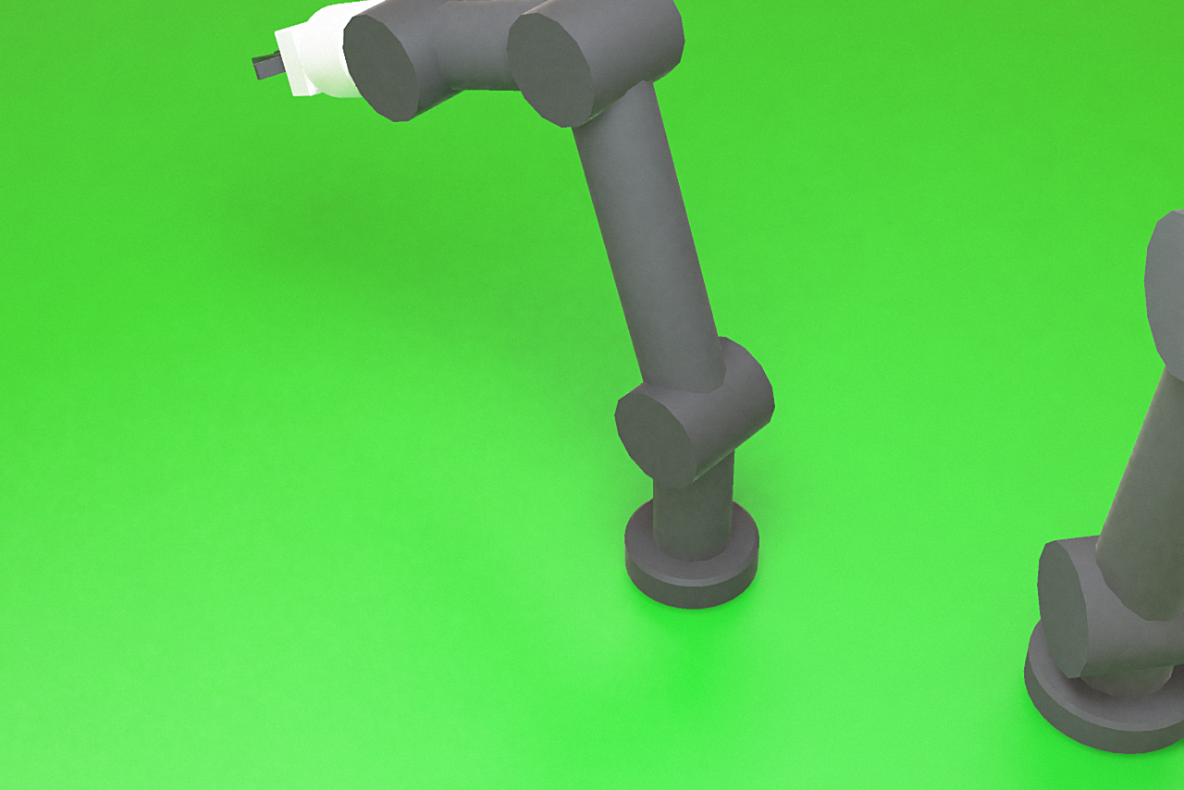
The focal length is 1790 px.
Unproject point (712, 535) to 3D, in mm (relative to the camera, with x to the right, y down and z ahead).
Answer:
(97, 113, 1443)

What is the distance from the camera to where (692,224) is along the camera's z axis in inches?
73.51

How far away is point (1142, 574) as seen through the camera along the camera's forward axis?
1.245m

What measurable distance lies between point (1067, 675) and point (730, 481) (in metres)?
0.295

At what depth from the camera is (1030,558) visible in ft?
4.925

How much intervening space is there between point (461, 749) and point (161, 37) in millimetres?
1157

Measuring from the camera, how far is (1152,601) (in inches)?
49.68

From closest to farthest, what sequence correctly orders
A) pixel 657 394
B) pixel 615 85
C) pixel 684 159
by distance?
pixel 615 85
pixel 657 394
pixel 684 159

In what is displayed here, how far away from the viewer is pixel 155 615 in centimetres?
147.3

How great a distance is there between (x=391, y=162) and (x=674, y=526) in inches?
27.59

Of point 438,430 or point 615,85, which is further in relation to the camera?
point 438,430

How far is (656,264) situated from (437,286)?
21.11 inches

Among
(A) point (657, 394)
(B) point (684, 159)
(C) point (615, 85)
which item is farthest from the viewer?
(B) point (684, 159)

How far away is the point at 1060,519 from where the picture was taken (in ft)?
5.035

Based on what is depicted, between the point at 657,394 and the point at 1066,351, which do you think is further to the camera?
the point at 1066,351

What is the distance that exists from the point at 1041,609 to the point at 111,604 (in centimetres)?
74.9

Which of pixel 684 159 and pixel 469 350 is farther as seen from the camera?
pixel 684 159

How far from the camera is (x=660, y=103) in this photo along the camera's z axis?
6.708 ft

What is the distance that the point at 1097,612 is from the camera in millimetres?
1276

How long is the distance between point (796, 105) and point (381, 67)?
0.821 m

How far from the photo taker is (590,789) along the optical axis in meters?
1.334

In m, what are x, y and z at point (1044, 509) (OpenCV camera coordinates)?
(0.390, 0.098, 1.544)

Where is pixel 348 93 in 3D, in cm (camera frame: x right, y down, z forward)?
(-19.4, -23.9, 142.6)
